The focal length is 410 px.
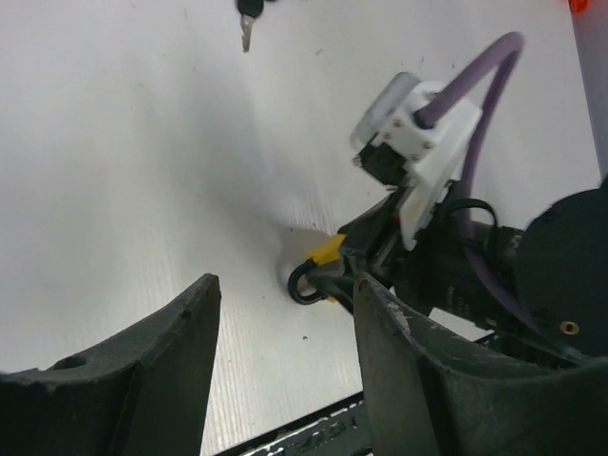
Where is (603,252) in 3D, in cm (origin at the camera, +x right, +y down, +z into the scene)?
(9.6, 0.8, 13.3)

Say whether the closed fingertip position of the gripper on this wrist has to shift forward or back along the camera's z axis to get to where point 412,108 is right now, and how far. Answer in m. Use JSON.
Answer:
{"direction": "forward", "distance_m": 0.028}

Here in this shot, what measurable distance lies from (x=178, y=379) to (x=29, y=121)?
232mm

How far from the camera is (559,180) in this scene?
577 mm

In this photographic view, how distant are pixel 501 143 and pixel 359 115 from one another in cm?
22.5

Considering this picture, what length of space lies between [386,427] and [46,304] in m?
0.227

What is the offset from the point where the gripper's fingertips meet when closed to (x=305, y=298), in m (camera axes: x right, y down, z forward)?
(0.007, 0.038, 0.181)

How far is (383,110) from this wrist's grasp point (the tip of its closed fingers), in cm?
8.5

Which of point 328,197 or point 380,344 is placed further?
point 328,197

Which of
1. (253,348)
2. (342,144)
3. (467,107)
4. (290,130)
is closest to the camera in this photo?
(467,107)

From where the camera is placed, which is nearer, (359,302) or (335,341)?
(359,302)

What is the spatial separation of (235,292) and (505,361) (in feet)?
0.819

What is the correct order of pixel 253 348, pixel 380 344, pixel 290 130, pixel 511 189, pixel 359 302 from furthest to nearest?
pixel 511 189
pixel 290 130
pixel 253 348
pixel 359 302
pixel 380 344

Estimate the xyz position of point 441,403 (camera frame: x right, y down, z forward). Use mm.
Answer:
(21, 27, 62)

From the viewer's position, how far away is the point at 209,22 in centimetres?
31.8

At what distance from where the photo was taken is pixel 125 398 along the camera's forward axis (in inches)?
2.46

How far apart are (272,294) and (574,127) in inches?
21.84

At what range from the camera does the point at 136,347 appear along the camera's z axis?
0.269ft

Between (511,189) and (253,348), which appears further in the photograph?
(511,189)

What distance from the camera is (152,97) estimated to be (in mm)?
288

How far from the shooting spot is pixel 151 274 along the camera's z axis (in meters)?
0.276

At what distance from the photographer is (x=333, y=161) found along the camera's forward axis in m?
0.369

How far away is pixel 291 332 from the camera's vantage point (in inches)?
12.94

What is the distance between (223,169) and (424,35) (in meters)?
0.294

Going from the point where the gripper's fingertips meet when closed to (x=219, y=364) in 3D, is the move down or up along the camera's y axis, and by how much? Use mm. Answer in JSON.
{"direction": "down", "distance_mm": 80}

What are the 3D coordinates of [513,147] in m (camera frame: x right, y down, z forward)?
(0.264, -0.102, 0.525)

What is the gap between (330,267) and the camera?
0.294m
